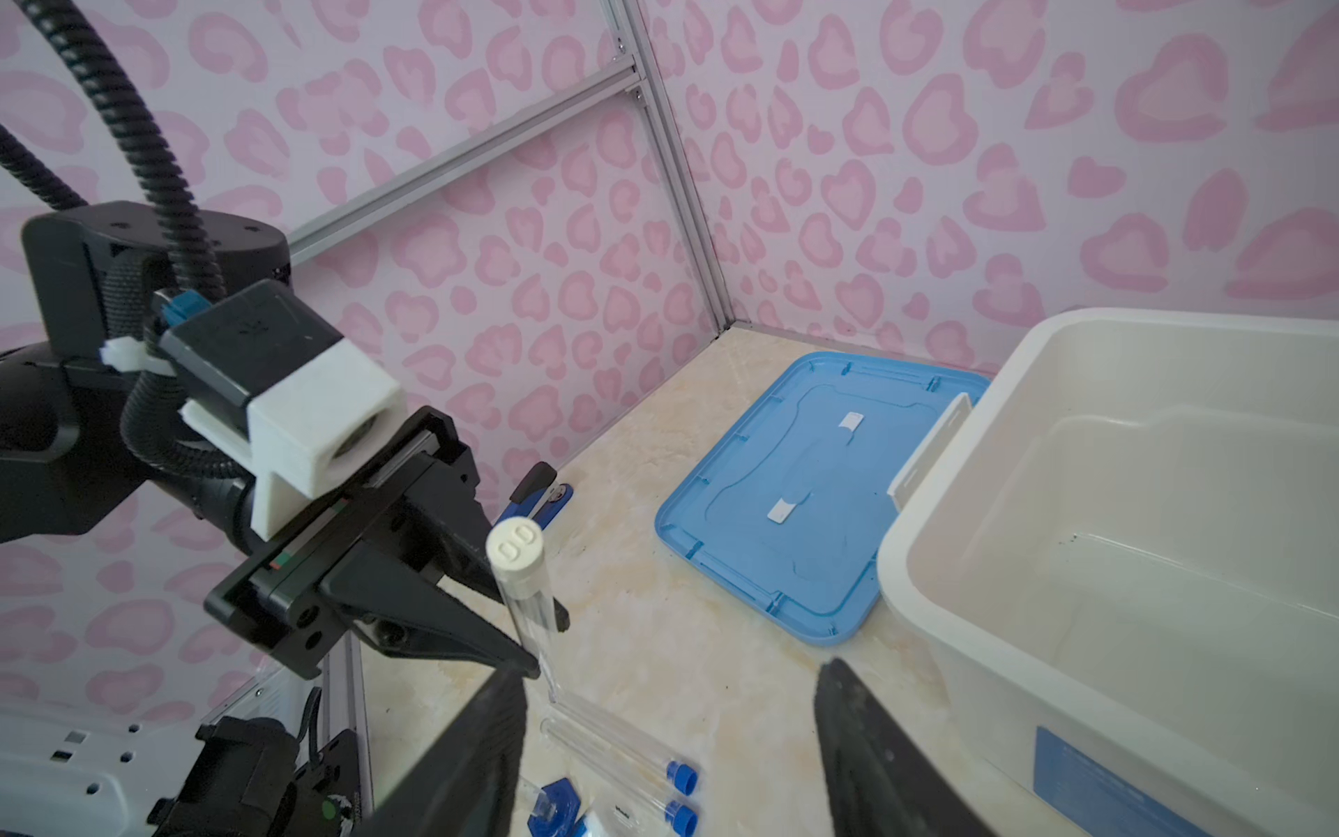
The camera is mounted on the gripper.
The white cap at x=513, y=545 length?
2.1 cm
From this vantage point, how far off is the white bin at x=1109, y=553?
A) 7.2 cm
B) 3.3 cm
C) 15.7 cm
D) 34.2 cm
D
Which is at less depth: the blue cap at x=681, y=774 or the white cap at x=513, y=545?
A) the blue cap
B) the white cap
B
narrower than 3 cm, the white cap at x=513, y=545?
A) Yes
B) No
A
